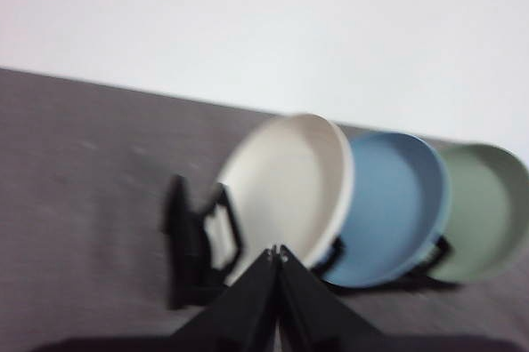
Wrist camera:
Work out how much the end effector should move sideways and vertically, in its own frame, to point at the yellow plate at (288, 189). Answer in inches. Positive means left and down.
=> -0.5, 3.8
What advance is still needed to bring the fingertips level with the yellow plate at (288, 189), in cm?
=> 30.6
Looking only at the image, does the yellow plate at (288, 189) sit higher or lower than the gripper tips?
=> higher
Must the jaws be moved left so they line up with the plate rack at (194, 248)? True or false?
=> true
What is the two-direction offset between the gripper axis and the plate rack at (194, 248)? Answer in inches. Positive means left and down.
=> 3.0, 4.6
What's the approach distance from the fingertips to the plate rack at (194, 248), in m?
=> 0.214
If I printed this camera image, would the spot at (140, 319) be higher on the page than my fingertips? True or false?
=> false
